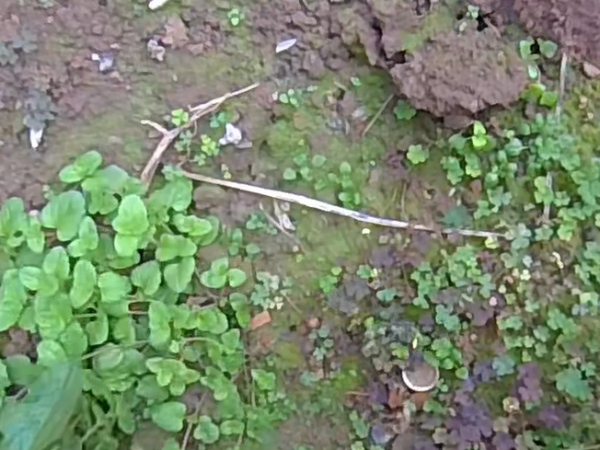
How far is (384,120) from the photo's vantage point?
22.03 inches

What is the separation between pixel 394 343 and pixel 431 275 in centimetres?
6.5

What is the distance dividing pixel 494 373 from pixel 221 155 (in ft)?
0.985

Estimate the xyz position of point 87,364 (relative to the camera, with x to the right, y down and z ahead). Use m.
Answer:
(-0.181, 0.119, 0.560)

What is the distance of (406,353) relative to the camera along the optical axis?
0.523 meters

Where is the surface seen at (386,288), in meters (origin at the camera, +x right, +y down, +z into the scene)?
(0.072, 0.053, 0.525)

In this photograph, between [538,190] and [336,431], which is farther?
[336,431]

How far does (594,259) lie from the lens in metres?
0.495

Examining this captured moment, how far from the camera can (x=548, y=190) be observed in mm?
496

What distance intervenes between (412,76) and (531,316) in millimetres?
222

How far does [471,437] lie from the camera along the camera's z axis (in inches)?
20.23

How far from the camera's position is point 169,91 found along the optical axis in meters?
0.550

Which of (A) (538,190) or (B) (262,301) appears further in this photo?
(B) (262,301)

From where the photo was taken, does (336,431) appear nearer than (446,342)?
No

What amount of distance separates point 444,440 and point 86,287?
31.7 centimetres

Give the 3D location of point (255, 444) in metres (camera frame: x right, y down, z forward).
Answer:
(-0.039, 0.196, 0.575)

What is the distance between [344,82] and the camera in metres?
0.545

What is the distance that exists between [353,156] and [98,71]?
23.3cm

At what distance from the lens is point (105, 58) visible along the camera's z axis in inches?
21.74

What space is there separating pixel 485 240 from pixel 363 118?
0.493 feet

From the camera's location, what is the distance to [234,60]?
542mm
